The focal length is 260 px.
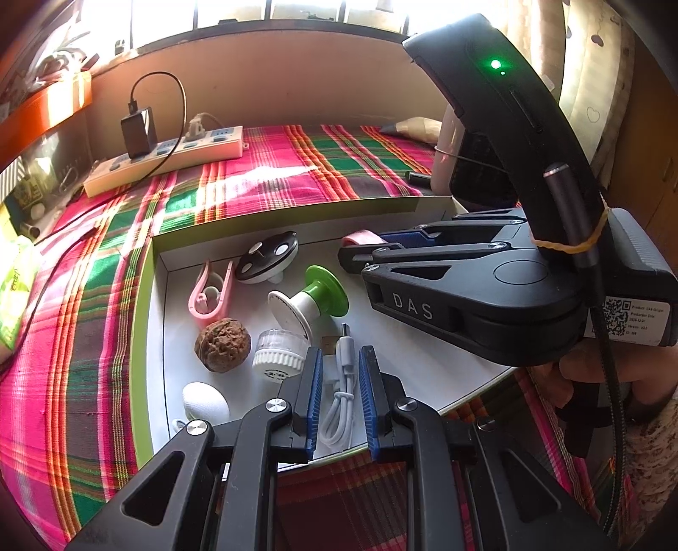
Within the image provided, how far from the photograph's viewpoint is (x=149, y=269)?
12.8 cm

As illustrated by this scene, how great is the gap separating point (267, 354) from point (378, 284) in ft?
0.188

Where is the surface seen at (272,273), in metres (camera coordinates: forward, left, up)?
(0.148, 0.038, 0.009)

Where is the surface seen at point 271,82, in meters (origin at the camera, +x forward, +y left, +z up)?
(0.366, 0.126, 0.385)

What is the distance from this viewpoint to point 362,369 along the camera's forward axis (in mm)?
102

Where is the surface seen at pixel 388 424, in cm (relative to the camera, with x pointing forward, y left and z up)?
(7.2, -1.5, -4.3)

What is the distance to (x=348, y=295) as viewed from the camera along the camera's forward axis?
0.552 feet

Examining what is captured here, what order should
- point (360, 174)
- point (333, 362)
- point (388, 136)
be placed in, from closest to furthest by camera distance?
point (333, 362), point (360, 174), point (388, 136)

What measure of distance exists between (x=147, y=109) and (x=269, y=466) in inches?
16.02

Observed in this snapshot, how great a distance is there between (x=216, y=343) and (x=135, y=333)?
44 mm

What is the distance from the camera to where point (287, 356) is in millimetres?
112

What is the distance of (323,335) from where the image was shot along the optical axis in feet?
0.487

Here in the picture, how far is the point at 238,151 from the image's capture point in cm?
28.5

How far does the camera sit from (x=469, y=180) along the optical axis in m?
0.229

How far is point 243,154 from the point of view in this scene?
30.1 cm

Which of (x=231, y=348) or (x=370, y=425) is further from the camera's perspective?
(x=231, y=348)

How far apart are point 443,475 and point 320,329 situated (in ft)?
0.364

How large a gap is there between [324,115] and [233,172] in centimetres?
29.5

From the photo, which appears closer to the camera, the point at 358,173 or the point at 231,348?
the point at 231,348

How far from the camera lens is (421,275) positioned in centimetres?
9.3

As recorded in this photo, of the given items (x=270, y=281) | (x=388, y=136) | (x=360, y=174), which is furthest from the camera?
(x=388, y=136)

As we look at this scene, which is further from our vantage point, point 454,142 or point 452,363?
point 454,142

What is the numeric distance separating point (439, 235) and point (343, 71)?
45.7cm
